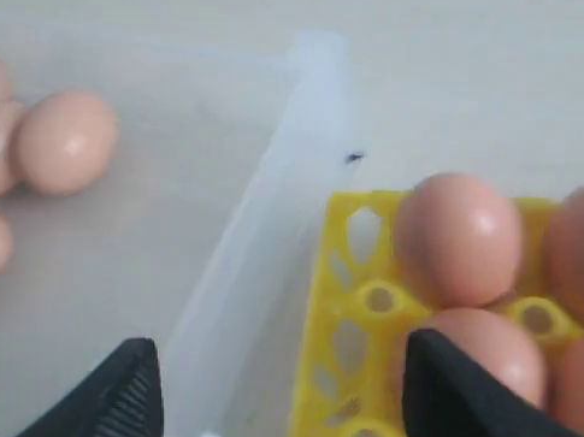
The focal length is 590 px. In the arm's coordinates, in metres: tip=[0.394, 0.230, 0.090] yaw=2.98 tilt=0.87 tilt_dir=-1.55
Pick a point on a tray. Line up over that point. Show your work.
Tray: at (330, 343)
Going straight down, the gripper lands at: (323, 435)
Gap right in the image ≈ 0.003 m
Gap up in the image ≈ 0.030 m
Image right, in the arm's axes = (cos(yaw), sin(yaw)) = (cos(2.98), sin(2.98)) = (-0.987, 0.161)
Image up, in the arm's axes = (-sin(yaw), cos(yaw)) = (-0.161, -0.987)
Move = gap right · image right + gap up · image up = 0.003 · (-0.987, 0.161) + 0.030 · (-0.161, -0.987) = (-0.008, -0.029) m
Goal = tip + move = (0.394, 0.230) + (-0.008, -0.029) = (0.386, 0.201) m
Distance to move = √((-0.008)² + (-0.029)²) = 0.030 m
Lined up to begin with (within 0.02 m)? 0.030 ≥ 0.02, so no
